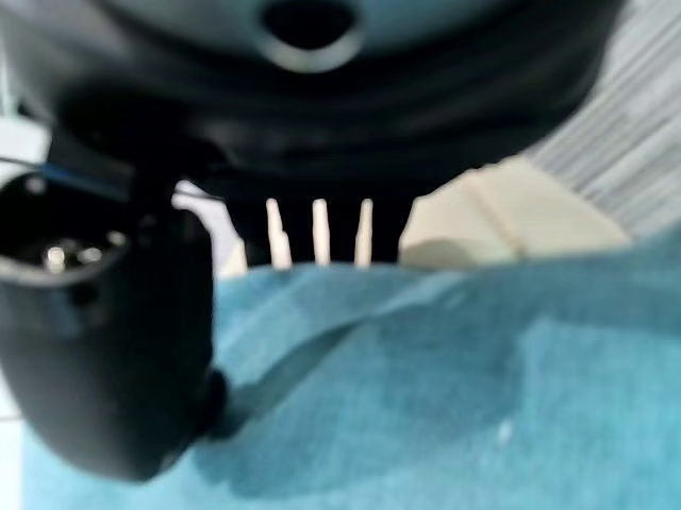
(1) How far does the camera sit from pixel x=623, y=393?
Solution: About 6.4cm
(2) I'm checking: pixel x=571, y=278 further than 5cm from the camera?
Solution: Yes
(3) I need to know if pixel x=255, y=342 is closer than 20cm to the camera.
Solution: Yes
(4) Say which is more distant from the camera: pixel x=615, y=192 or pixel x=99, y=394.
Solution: Pixel x=615, y=192
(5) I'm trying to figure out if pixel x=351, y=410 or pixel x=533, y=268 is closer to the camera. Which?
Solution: Pixel x=351, y=410
